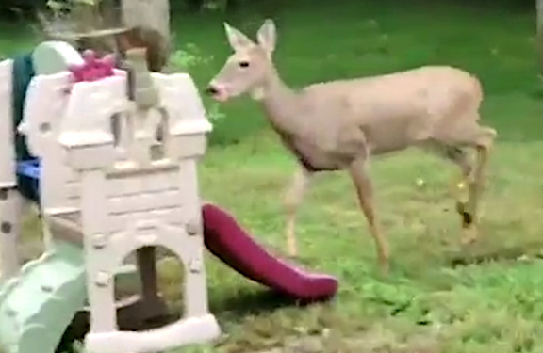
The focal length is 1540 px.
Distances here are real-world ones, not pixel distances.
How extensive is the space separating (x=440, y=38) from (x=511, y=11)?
107 inches

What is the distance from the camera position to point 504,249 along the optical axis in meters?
7.02

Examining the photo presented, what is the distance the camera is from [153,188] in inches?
212

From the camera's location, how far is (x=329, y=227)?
7.89 m

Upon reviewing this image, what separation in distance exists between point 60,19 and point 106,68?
1.18 metres

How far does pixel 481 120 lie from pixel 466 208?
6.40 meters

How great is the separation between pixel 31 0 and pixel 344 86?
17.1 metres

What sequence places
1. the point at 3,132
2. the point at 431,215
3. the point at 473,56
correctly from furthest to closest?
the point at 473,56
the point at 431,215
the point at 3,132

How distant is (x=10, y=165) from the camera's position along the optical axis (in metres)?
6.52

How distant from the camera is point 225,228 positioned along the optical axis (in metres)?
5.71

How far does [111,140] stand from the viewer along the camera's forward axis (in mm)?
5268

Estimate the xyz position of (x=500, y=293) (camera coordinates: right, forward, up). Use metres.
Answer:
(0.90, 6.04, -0.46)

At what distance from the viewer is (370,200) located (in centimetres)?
659

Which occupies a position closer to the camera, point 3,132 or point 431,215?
point 3,132

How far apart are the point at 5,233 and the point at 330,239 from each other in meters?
1.70

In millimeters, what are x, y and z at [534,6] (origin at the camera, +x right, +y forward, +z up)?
(3770, 22071, 2450)

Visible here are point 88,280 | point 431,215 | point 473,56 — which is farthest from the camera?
point 473,56

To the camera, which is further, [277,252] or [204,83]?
[204,83]

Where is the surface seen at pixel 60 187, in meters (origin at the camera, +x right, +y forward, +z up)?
(-0.79, 5.78, -0.04)

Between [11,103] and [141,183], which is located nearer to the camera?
[141,183]

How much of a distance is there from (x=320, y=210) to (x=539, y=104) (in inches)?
280

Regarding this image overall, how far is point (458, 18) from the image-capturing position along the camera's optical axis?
2079 cm

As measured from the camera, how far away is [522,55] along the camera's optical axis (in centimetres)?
1819
